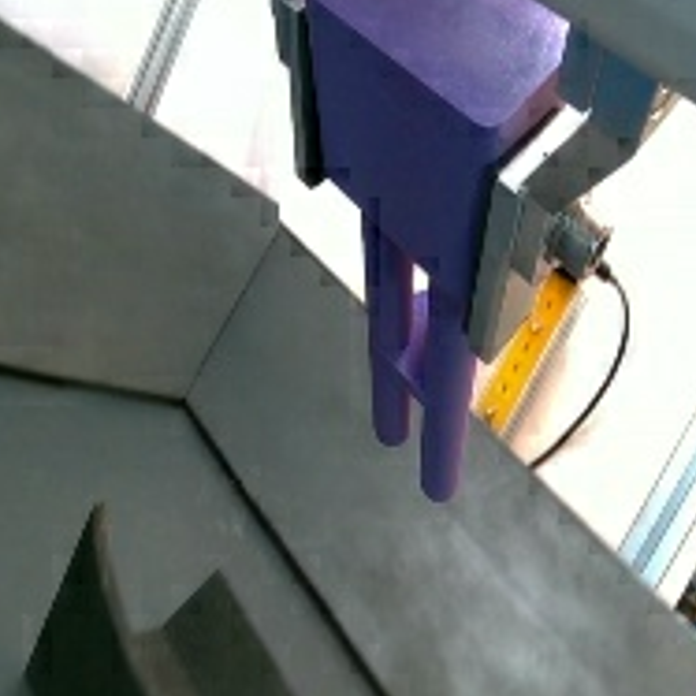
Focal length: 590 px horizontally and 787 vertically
[request] Where along the depth axis is pixel 135,377, counting from the camera (centimeters)?
[reply] Approximately 52.7 centimetres.
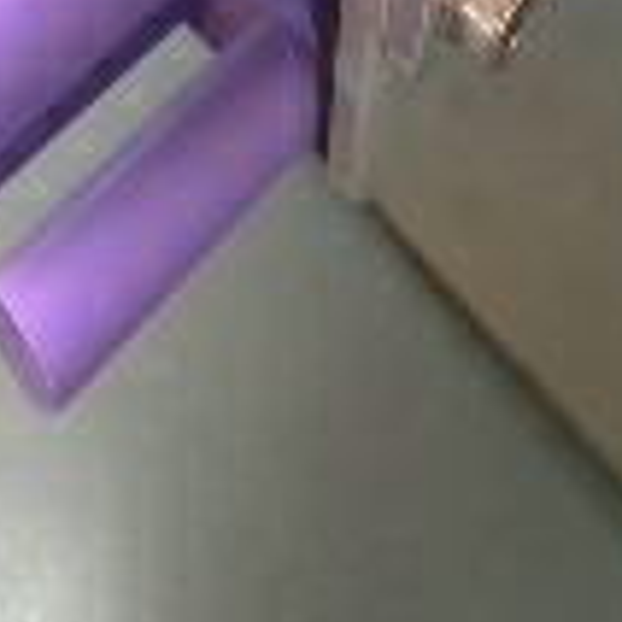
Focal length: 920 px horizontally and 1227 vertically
[request] Where along the depth axis is pixel 401,325, counting from the camera (centimeters)?
[reply] Approximately 32.6 centimetres.
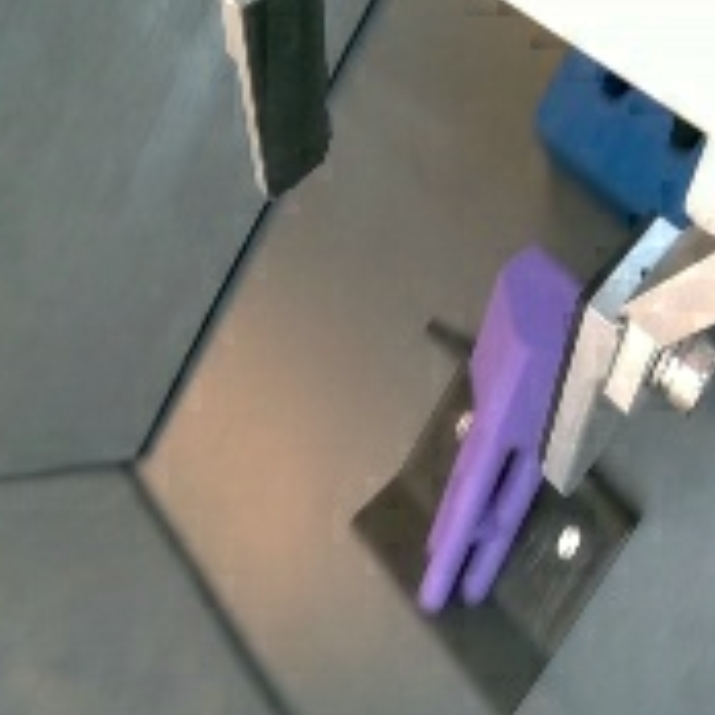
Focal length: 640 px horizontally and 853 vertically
[request] Where along the depth axis is pixel 277,215, counting from the camera (centimeters)?
[reply] Approximately 45.8 centimetres.
